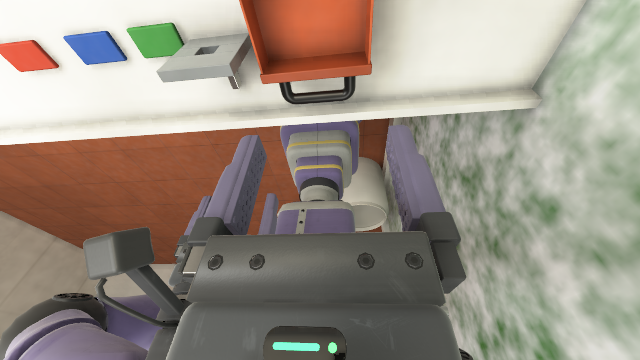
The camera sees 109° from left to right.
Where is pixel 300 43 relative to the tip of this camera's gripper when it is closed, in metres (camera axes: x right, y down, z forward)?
(-0.028, -0.160, 0.178)

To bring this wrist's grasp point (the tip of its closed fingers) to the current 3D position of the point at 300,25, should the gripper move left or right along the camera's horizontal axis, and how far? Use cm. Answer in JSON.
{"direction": "left", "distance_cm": 2.6}

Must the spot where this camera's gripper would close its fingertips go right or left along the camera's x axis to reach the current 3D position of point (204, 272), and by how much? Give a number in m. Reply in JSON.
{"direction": "left", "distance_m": 0.036}

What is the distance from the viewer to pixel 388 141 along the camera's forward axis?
0.120 m

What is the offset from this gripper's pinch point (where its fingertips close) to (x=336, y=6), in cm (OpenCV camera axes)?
(1.8, -18.5, 14.6)

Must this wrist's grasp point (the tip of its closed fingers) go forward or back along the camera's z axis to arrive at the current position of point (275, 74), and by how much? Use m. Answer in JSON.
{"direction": "forward", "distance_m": 0.169}

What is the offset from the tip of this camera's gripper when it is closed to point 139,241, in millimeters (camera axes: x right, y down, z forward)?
(-112, 59, 12)

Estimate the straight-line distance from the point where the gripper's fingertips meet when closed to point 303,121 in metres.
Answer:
0.281

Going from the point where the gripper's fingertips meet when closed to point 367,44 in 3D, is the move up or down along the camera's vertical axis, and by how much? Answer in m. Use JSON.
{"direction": "up", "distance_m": 0.144}

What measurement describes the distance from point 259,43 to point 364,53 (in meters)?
0.136

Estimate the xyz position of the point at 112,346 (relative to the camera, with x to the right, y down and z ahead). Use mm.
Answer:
(-172, 138, 191)

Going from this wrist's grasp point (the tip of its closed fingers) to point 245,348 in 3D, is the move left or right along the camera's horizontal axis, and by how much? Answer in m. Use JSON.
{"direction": "left", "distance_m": 0.019}

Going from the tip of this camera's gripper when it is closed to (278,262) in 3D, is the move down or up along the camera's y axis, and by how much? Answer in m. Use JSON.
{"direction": "down", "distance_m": 0.045}

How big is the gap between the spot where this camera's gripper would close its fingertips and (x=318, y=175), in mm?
529

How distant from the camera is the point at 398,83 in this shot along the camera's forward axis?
370mm

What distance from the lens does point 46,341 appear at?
197 mm

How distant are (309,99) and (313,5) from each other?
10.8cm

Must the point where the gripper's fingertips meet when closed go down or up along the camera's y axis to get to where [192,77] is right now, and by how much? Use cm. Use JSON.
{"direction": "up", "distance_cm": 9.9}

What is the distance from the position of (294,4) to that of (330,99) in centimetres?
11.8

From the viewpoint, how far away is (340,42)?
304 millimetres
